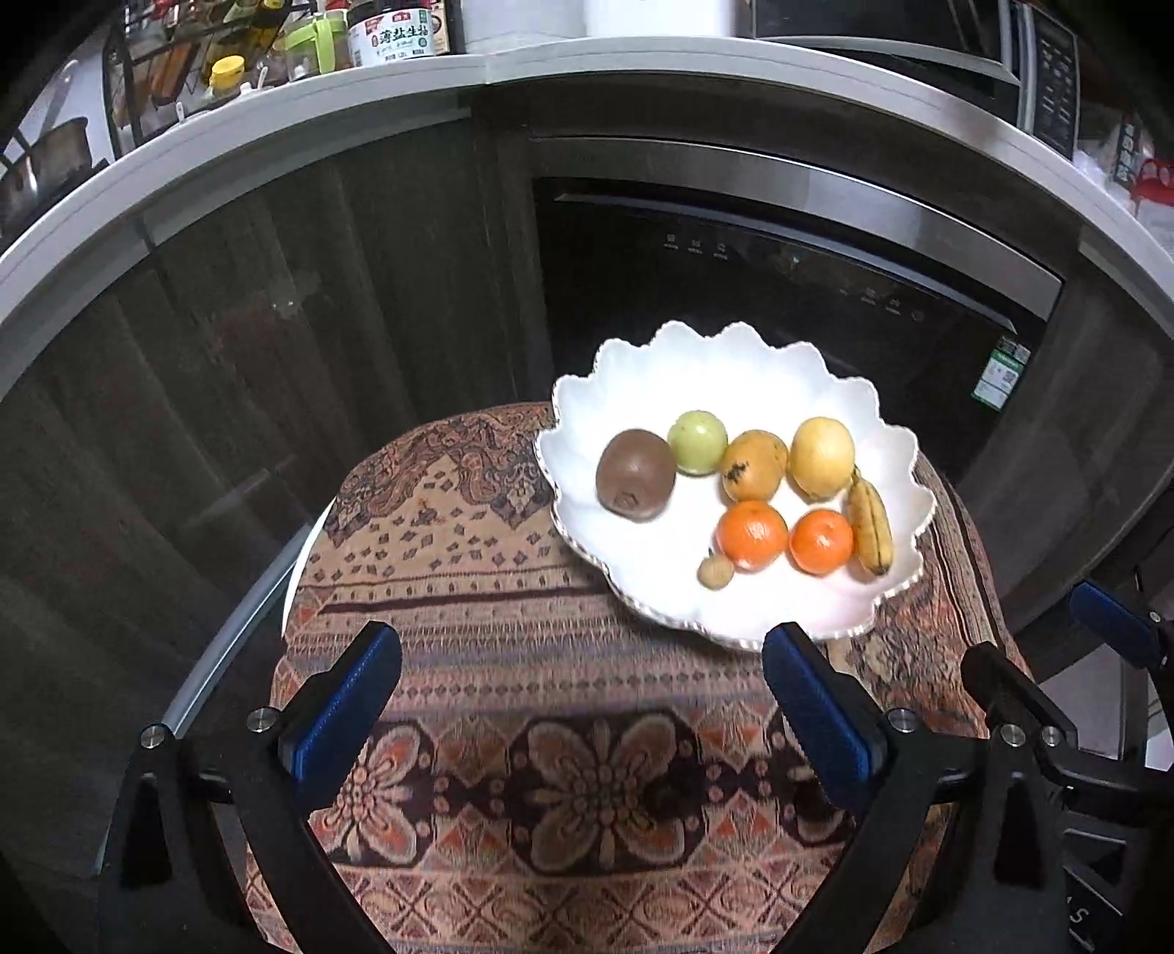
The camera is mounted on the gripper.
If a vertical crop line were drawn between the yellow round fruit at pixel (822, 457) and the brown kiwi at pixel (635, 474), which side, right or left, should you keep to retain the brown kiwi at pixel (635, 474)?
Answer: Left
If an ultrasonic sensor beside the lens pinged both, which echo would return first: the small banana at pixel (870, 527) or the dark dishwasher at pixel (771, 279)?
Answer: The small banana
